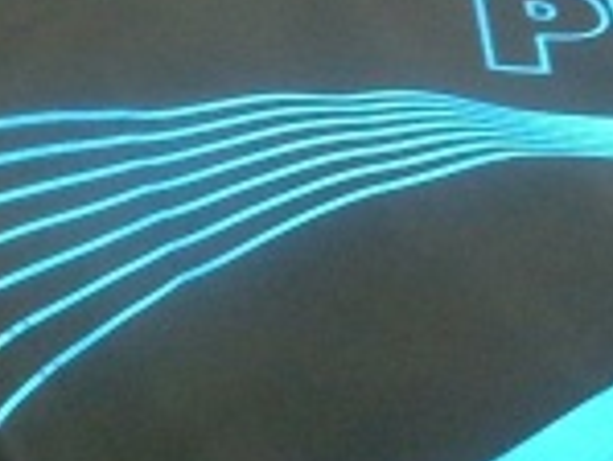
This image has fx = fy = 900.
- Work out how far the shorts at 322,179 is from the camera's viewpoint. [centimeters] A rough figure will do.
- I'd estimate 18 centimeters.
